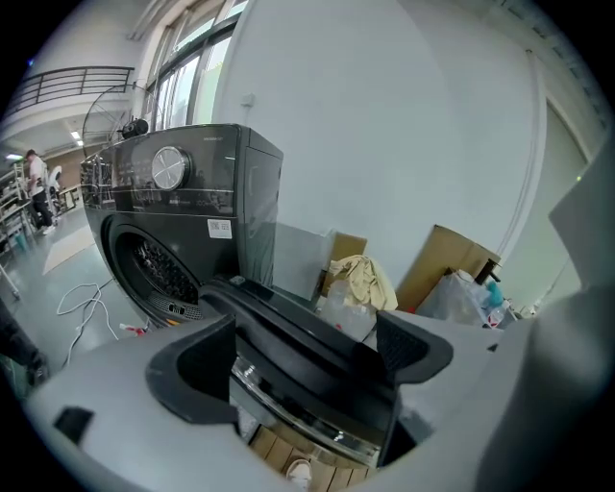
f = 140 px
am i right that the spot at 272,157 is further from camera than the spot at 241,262 Yes
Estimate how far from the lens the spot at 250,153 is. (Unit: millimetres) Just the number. 206
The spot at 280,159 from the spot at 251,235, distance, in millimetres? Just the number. 435
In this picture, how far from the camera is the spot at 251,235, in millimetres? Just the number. 292
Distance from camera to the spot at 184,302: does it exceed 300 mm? Yes
